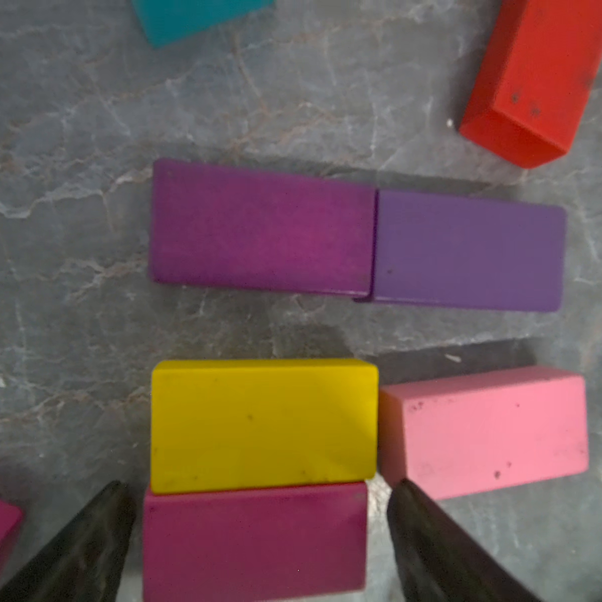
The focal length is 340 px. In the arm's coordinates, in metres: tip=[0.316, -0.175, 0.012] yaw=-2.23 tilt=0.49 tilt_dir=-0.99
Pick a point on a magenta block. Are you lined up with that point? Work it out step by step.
Magenta block: pixel (254, 542)
Spot straight below the gripper: (257, 495)
Gap right in the image ≈ -0.002 m
Gap up in the image ≈ -0.008 m
Image right, in the arm's axes = (cos(yaw), sin(yaw)) = (cos(-2.23), sin(-2.23)) = (-0.612, -0.790)
Image up, in the arm's axes = (-sin(yaw), cos(yaw)) = (0.790, -0.612)
Move = gap right · image right + gap up · image up = -0.002 · (-0.612, -0.790) + (-0.008) · (0.790, -0.612) = (-0.005, 0.006) m
Target = tip + move = (0.316, -0.175) + (-0.005, 0.006) = (0.311, -0.169) m
Length of the move = √((-0.005)² + 0.006²) = 0.008 m
Lined up (within 0.02 m)? 0.008 < 0.02, so yes
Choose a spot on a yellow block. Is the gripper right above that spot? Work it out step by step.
Yellow block: pixel (264, 424)
Spot straight below the gripper: (257, 495)
Gap right in the image ≈ 0.000 m
Gap up in the image ≈ 0.021 m
Image right, in the arm's axes = (cos(yaw), sin(yaw)) = (cos(-2.23), sin(-2.23)) = (-0.612, -0.790)
Image up, in the arm's axes = (-sin(yaw), cos(yaw)) = (0.790, -0.612)
Move = gap right · image right + gap up · image up = 0.000 · (-0.612, -0.790) + 0.021 · (0.790, -0.612) = (0.017, -0.013) m
Target = tip + move = (0.316, -0.175) + (0.017, -0.013) = (0.333, -0.188) m
Length of the move = √(0.017² + (-0.013)²) = 0.021 m
Lined up (within 0.02 m)? 0.021 ≥ 0.02, so no
